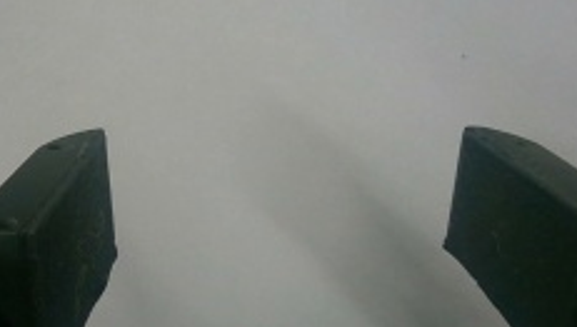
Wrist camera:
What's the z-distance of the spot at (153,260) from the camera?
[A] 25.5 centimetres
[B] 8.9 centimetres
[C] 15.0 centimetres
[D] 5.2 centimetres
[C]
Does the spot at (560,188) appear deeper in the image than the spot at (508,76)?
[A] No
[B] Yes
[A]
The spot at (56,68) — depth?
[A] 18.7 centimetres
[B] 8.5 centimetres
[A]
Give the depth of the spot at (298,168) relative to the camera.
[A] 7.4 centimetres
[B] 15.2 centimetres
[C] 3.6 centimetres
[B]
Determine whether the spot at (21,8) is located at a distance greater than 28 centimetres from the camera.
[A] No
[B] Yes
[A]
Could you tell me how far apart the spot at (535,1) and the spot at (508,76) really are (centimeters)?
2.5 centimetres
